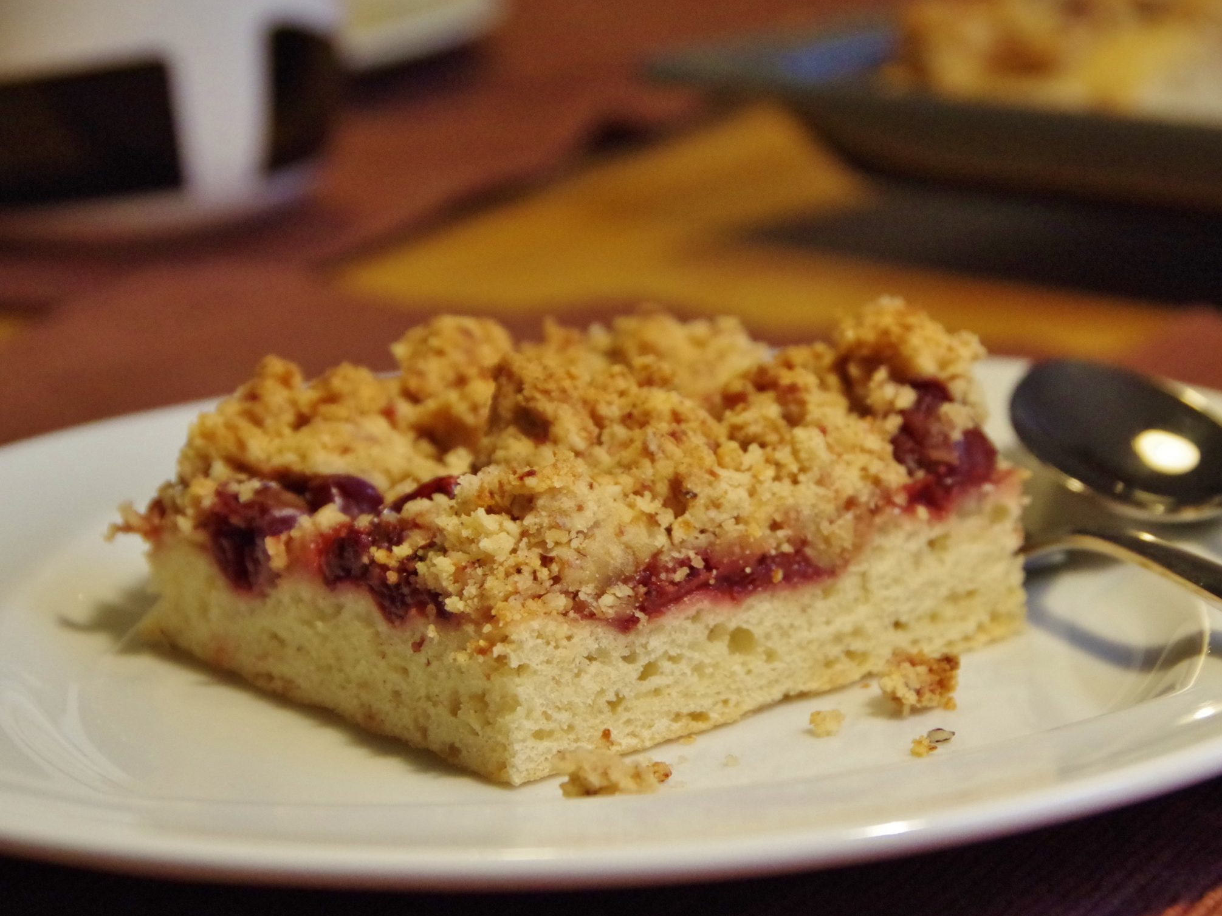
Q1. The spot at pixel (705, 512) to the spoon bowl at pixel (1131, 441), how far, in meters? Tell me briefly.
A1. Straight line: 0.083 m.

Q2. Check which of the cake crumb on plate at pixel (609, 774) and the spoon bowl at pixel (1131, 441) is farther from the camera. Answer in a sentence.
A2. The spoon bowl lies farther out.

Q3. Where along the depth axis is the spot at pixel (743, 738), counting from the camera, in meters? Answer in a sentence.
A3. The camera is 0.344 m from the spot at pixel (743, 738).

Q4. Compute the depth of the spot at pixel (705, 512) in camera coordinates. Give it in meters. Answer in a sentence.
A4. It's 0.338 m away.

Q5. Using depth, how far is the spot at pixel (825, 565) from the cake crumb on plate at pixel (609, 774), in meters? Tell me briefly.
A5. Just about 0.049 m.

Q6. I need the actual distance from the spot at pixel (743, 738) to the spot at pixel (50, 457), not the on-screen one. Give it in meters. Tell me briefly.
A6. About 0.122 m.

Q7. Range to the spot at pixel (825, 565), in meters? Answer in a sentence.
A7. Its depth is about 0.354 m.

